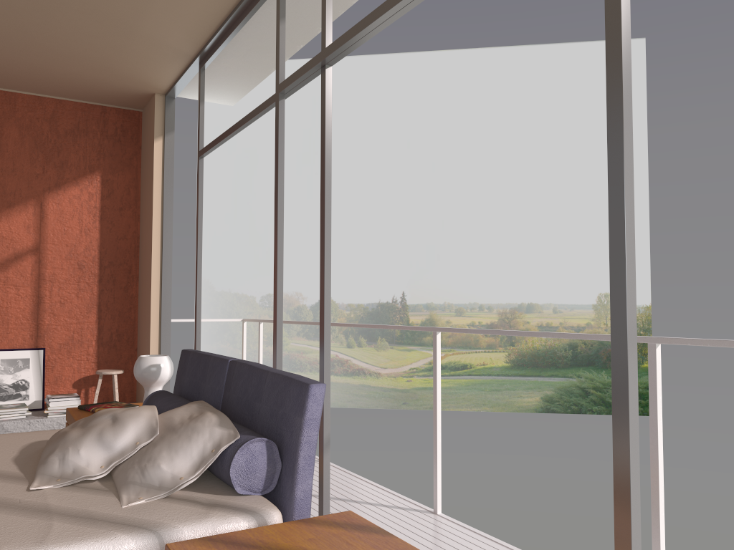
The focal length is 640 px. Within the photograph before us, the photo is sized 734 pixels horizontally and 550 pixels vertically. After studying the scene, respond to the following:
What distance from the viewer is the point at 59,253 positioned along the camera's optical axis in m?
5.89

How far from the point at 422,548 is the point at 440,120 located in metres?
20.8

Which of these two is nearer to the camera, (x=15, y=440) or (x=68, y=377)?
(x=15, y=440)

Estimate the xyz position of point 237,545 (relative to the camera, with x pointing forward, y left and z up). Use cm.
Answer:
(167, 34, -71)

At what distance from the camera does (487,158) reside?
2215 cm

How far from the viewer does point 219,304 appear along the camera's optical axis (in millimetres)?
23417

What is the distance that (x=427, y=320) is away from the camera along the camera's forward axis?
22.2 metres

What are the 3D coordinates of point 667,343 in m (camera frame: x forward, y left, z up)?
(2.28, -1.08, -0.25)

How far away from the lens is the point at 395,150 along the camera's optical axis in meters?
22.7

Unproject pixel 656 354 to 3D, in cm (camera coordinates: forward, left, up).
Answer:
(233, -106, -29)

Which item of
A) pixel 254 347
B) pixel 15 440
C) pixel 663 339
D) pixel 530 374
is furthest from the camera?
pixel 254 347

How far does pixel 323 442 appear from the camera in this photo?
300 cm

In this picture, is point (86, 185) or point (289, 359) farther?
point (289, 359)

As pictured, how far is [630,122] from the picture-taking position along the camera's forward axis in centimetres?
158

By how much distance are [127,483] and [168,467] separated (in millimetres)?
138

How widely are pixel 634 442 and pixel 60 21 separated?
177 inches

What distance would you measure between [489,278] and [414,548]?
815 inches

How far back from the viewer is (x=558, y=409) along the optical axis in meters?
21.3

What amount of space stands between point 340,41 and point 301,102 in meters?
21.2

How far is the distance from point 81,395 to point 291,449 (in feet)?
14.9

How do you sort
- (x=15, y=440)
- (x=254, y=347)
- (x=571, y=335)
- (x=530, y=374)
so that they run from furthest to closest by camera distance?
(x=254, y=347) > (x=530, y=374) > (x=15, y=440) > (x=571, y=335)

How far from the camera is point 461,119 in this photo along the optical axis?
22.4 meters
